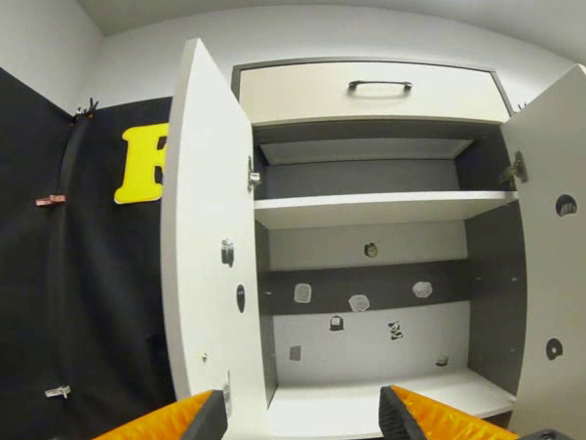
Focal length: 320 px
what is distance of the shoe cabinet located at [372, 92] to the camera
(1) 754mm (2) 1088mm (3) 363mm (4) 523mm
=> 4
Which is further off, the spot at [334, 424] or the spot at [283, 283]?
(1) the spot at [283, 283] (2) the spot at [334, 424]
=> 1
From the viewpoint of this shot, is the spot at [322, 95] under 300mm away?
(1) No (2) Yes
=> 1
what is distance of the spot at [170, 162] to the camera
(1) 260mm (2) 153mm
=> 1
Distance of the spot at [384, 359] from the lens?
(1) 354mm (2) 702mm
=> 2
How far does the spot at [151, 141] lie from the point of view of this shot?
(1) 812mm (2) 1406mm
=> 1
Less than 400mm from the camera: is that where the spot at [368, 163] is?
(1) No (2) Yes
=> 1
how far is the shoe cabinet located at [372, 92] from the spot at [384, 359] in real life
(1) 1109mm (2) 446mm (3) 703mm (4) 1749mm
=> 3
